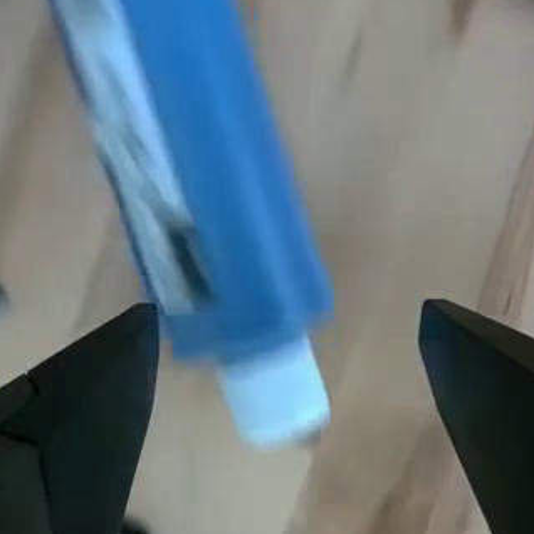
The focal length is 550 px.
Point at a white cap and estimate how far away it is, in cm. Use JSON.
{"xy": [271, 402], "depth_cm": 14.2}
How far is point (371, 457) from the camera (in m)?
0.179
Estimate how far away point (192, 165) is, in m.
0.130
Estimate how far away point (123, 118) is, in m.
0.131
